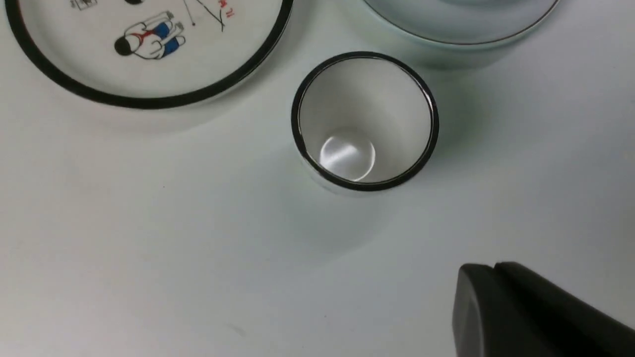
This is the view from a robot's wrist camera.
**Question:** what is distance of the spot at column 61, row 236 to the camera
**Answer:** 28.2 cm.

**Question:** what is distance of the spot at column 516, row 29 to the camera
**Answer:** 32.4 cm.

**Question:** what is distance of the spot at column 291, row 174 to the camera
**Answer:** 30.3 cm.

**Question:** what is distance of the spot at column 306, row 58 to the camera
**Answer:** 32.3 cm.

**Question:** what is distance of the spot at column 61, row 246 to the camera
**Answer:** 28.0 cm.

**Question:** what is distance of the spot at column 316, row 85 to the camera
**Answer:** 24.2 cm.

